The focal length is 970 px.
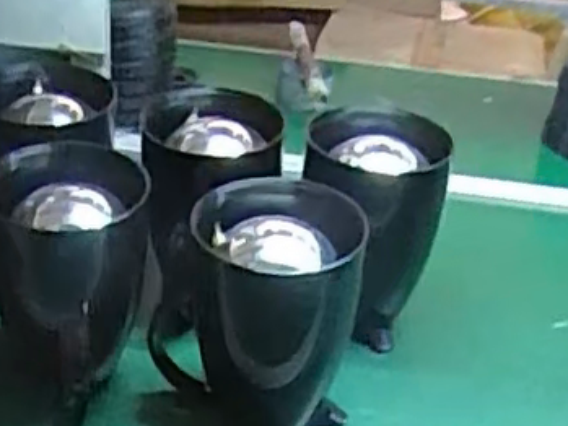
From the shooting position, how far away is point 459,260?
1008mm

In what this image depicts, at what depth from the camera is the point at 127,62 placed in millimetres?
1166

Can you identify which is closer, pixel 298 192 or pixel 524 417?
pixel 298 192

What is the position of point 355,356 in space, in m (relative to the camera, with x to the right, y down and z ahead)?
(0.065, 0.132, 0.899)

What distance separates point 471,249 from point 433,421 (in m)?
0.241

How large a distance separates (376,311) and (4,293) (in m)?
0.333

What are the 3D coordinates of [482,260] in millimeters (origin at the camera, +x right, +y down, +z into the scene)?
(204, 49, 1012)

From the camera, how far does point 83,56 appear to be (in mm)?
1098

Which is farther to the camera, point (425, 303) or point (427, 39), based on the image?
point (427, 39)

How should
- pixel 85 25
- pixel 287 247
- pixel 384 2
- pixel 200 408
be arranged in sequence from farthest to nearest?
pixel 384 2, pixel 85 25, pixel 200 408, pixel 287 247

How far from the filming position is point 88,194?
0.757 m

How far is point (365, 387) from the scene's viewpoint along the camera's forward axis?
87.6 cm

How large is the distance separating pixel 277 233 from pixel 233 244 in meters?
0.035

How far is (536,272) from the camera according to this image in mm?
994

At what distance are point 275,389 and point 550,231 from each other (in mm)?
439

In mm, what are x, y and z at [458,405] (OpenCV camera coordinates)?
(152, 169, 864)

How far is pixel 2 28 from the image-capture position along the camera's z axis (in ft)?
3.562

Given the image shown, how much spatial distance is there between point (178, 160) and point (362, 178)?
6.20 inches

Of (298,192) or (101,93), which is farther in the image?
(101,93)

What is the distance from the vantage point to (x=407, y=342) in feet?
3.007

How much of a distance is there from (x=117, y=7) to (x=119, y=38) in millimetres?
39

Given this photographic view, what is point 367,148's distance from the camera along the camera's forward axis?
0.861 metres

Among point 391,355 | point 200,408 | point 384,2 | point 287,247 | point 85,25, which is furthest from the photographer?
point 384,2
